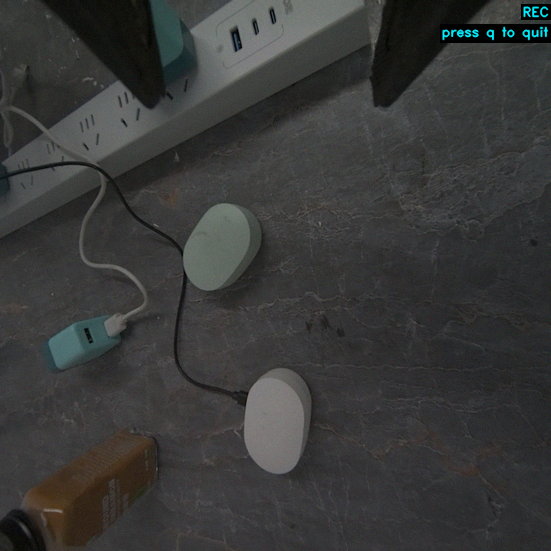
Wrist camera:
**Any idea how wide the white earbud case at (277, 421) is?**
4.2 cm

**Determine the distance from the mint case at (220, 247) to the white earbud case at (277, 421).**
10.8 cm

